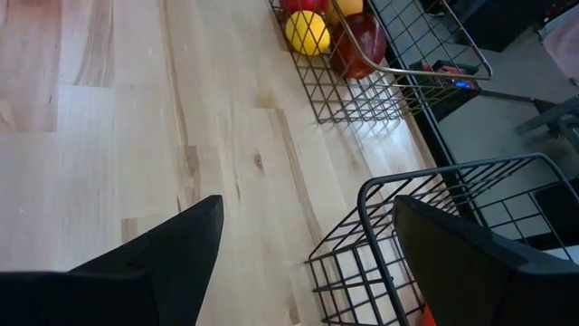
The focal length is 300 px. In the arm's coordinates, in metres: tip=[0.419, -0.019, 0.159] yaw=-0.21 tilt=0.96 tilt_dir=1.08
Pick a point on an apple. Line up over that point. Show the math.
Apple: pixel (348, 64)
Where the gripper would land: (225, 281)
Error right in the image ≈ 0.126 m
Error up in the image ≈ 0.276 m
Image right, in the arm's axes = (cos(yaw), sin(yaw)) = (cos(-0.21), sin(-0.21)) = (0.978, -0.208)
Image up, in the arm's axes = (-sin(yaw), cos(yaw)) = (0.208, 0.978)
Move = error right · image right + error up · image up = 0.126 · (0.978, -0.208) + 0.276 · (0.208, 0.978) = (0.181, 0.244) m
Target = tip + move = (0.419, -0.019) + (0.181, 0.244) = (0.600, 0.225) m
Length of the move = √(0.181² + 0.244²) = 0.304 m
Lined up to begin with (within 0.02 m)? 0.304 ≥ 0.02, so no
